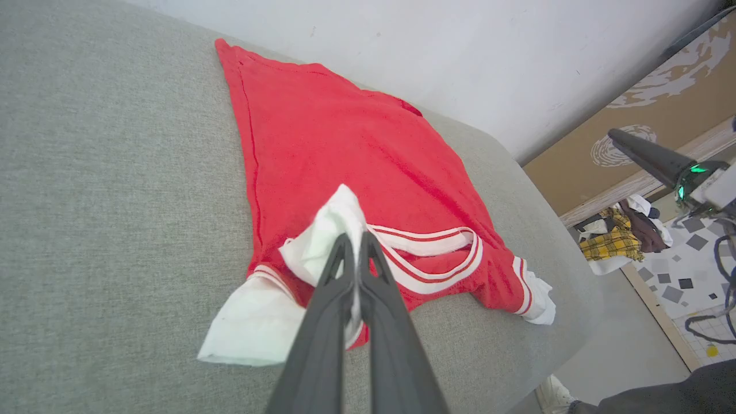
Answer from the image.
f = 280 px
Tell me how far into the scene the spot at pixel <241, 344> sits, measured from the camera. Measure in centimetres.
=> 15.3 cm
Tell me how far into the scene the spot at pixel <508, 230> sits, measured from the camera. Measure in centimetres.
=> 43.9 cm
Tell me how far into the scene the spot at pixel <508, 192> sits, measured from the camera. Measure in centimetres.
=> 54.1 cm
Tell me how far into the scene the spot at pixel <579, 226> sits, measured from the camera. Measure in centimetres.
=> 138.7 cm
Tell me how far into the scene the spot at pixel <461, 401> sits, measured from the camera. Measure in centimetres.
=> 24.1 cm
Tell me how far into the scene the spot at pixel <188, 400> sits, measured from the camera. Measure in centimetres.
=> 14.6 cm
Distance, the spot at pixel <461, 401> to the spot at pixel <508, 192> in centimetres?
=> 40.1 cm
